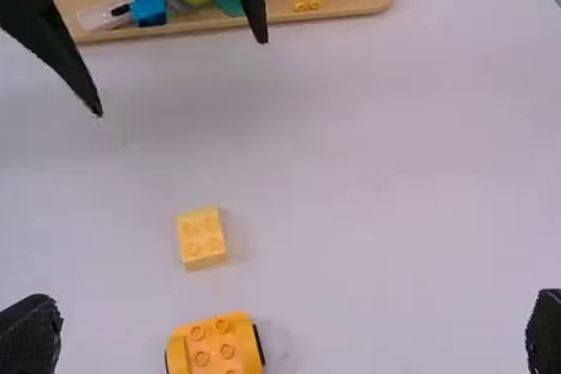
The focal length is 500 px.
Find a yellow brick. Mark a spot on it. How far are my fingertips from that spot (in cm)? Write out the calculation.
Where the fingertips would meet: at (298, 320), depth: about 9.5 cm
Yellow brick: at (201, 246), depth: about 35.5 cm
Forward = object depth - fingertip depth = 35.5 - 9.5 = 26.0 cm
Right of the fingertips: about -6.7 cm
Down from the fingertips: about 4.2 cm
Straight-line distance = sqrt(forward^2 + right^2 + down^2) = sqrt(26.0^2 + (-6.7)^2 + 4.2^2) = 27.2 cm
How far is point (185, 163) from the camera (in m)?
0.418
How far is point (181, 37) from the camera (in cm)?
50.7
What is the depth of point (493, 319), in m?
0.348
